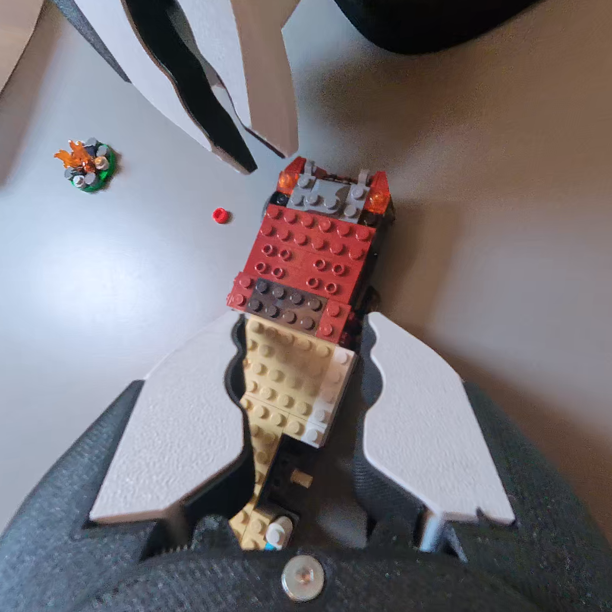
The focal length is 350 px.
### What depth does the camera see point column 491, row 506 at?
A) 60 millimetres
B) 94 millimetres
A

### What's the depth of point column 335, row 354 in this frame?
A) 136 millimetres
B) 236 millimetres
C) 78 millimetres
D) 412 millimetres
A

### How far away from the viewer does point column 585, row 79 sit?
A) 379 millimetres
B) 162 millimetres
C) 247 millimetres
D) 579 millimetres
B

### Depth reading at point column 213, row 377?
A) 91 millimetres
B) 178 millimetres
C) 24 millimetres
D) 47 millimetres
A

